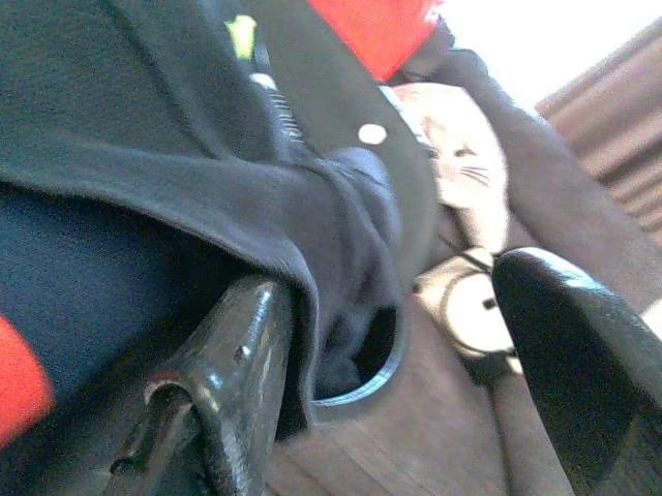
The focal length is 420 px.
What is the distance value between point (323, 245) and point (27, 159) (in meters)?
0.068

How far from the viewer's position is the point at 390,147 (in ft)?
1.380

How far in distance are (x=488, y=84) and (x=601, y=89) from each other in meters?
0.362

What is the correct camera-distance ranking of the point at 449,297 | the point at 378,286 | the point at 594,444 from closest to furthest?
the point at 594,444 < the point at 378,286 < the point at 449,297

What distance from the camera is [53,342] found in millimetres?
73

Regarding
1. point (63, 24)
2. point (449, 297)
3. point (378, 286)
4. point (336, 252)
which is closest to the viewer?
point (63, 24)

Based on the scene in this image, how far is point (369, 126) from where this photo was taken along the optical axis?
0.422 m

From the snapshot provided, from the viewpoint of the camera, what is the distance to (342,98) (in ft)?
1.366

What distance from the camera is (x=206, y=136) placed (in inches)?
4.39

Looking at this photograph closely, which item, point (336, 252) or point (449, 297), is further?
point (449, 297)

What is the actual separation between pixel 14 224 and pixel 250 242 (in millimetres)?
40

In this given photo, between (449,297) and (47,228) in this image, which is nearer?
(47,228)

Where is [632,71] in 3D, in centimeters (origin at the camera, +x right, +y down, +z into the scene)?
(79.2, -45.1, 108.4)

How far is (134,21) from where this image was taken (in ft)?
0.324

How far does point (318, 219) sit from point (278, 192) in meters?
0.016

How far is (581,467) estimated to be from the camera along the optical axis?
0.070 meters

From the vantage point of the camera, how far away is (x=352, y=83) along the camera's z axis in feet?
1.382

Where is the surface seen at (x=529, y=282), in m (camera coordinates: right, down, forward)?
(0.043, 0.008, 0.089)

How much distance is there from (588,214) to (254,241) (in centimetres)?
110.8

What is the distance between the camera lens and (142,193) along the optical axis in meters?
0.072

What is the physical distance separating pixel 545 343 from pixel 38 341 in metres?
0.094

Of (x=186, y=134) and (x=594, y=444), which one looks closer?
(x=594, y=444)

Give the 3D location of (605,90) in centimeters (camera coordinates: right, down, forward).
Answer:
(74.3, -41.5, 111.5)
